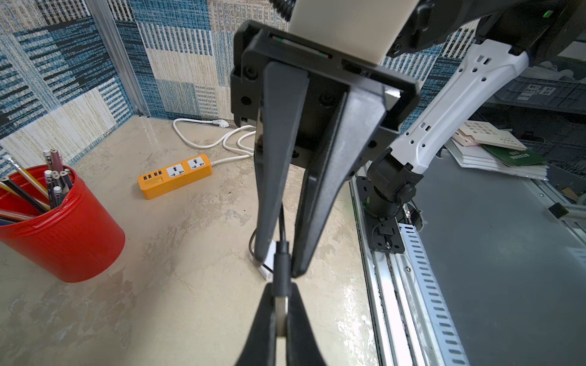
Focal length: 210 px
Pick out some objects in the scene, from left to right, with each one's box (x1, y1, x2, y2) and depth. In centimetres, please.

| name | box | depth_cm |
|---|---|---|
| red plastic bucket | [0, 165, 125, 282] | 29.8 |
| pencil | [50, 149, 63, 172] | 28.4 |
| orange power strip | [138, 154, 213, 200] | 45.6 |
| paper stack | [445, 139, 548, 181] | 60.9 |
| green book | [480, 145, 546, 167] | 60.5 |

